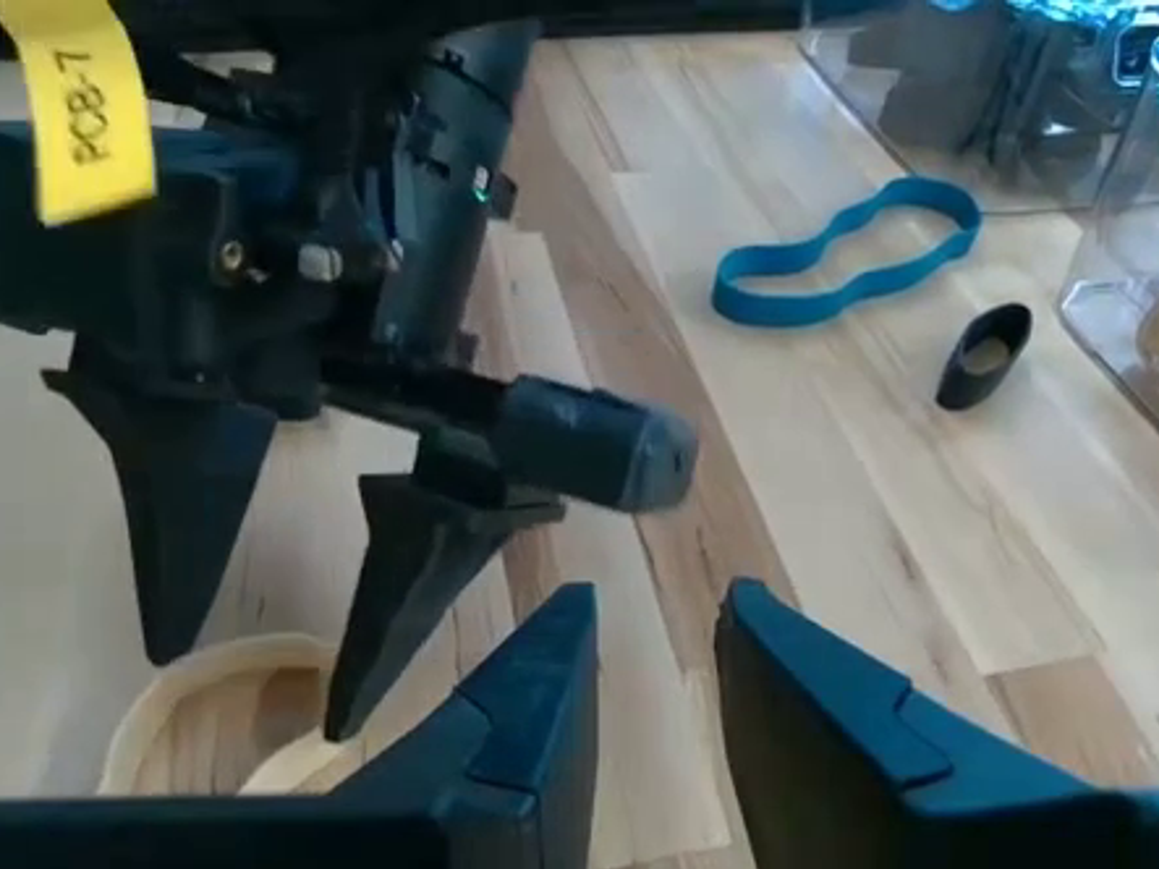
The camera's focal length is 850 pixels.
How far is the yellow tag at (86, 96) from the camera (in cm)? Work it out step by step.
Real span ≈ 1.6 cm
Opposite edges: (33, 110), (140, 84)
Apparent span = sqrt((140 - 33)^2 + (110 - 84)^2) = 110 px
Distance from the camera = focal length * real span / apparent span = 850 * 1.6 / 110 = 12.4 cm
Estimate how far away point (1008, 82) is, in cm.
39.0
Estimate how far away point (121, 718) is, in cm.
22.6
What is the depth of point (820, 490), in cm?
29.3
